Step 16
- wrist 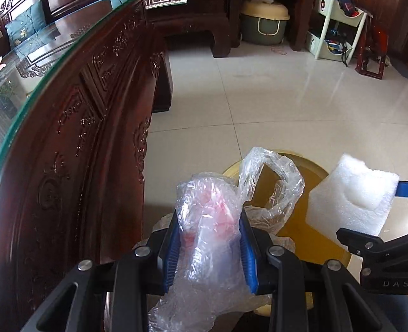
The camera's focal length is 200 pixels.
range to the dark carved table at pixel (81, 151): 0.198 m
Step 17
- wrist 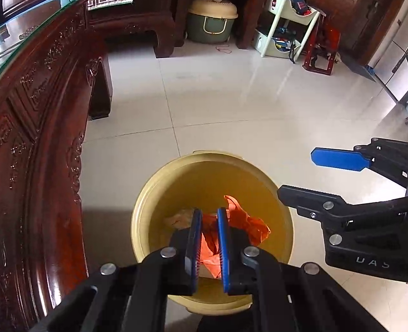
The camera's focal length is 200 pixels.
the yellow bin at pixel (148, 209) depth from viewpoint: 0.339 m
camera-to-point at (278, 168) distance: 0.716 m
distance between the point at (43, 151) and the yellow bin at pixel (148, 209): 0.208 m
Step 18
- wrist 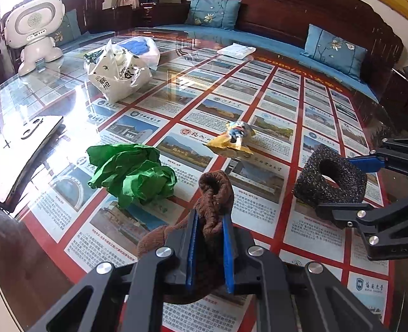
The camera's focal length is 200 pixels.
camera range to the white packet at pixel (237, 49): 0.501 m
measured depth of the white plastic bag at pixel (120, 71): 0.273 m
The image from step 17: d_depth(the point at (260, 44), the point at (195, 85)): 0.270 m
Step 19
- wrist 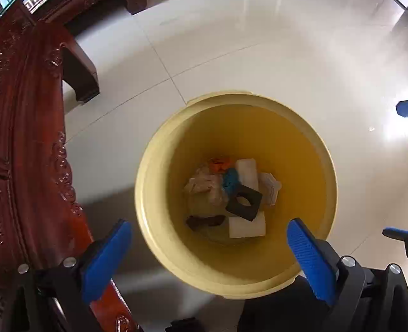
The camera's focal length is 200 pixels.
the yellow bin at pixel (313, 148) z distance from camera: 0.256 m
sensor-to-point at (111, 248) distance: 0.085 m
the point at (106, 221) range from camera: 0.511 m
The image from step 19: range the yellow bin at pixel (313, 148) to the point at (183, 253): 0.254 m
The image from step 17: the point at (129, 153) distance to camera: 0.641 m
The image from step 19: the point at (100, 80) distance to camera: 0.628 m
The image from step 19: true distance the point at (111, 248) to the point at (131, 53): 0.782 m
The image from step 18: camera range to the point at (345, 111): 0.362 m
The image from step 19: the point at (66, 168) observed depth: 0.255 m
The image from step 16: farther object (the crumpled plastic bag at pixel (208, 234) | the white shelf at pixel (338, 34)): The white shelf
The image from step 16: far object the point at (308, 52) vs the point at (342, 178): The point at (308, 52)
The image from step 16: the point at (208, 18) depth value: 0.800 m
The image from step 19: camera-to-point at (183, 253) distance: 0.283 m
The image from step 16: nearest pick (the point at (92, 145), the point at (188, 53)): The point at (92, 145)
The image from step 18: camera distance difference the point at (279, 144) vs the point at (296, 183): 0.087 m
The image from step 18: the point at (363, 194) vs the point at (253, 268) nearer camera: The point at (253, 268)
